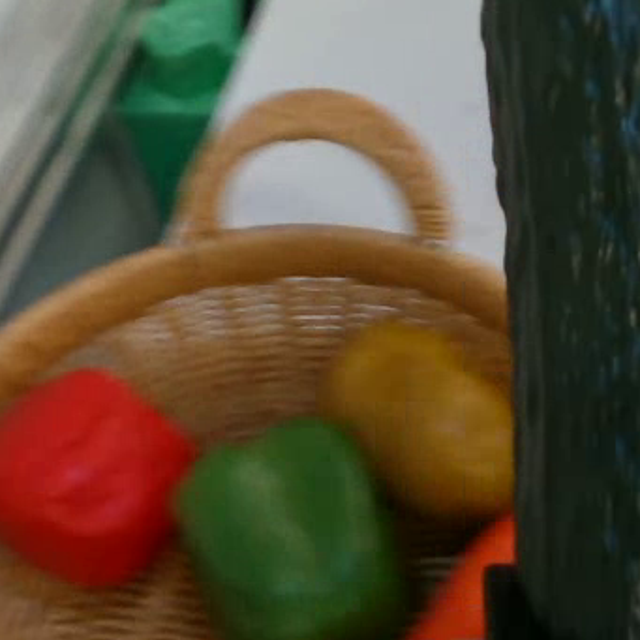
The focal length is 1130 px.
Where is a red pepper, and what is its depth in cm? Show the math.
Location: (81, 464)
Endpoints: (7, 416), (163, 542)
Size in pixels = √((163 − 7)² + (542 − 416)²) = 201 px
Physical size ≈ 7.2 cm
Depth = focal length × physical size / size in pixels = 1130 × 7.2 / 201 = 40.5 cm
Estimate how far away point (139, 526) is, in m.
0.40
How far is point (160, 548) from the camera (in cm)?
41.6
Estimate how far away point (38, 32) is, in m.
0.73
